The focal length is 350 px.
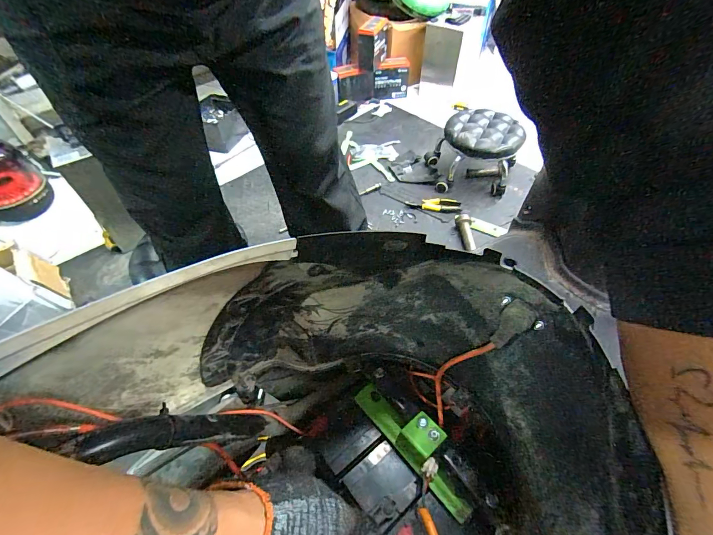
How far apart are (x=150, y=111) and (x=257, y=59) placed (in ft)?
0.53

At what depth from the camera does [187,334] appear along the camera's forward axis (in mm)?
371

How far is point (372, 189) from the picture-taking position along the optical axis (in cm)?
131.1

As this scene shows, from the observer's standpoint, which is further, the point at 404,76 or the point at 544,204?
the point at 404,76

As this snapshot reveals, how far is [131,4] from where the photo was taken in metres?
0.40

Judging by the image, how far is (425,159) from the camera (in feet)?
4.56

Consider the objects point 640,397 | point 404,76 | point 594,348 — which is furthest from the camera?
point 404,76

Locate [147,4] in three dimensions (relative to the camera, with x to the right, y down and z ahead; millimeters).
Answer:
(-238, -300, 404)

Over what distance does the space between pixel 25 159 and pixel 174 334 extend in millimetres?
1373

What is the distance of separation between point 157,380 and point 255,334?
0.355 feet

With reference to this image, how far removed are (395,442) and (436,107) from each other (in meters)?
1.78

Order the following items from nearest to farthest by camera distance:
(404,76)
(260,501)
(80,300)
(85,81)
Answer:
1. (260,501)
2. (85,81)
3. (80,300)
4. (404,76)

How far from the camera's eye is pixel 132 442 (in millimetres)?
300

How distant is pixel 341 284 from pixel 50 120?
1.60m

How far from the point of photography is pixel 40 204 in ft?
4.15

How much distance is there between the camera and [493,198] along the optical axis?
4.097ft

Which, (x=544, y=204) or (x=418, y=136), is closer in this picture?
(x=544, y=204)

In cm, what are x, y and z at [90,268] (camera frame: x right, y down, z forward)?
(-82.2, 0.3, 110.9)

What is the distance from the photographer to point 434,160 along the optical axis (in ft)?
4.48

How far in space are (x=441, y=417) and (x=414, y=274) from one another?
218 millimetres

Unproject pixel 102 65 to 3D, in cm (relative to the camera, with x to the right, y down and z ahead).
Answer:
(-29.1, -23.2, 40.9)

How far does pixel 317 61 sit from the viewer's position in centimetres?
53.5
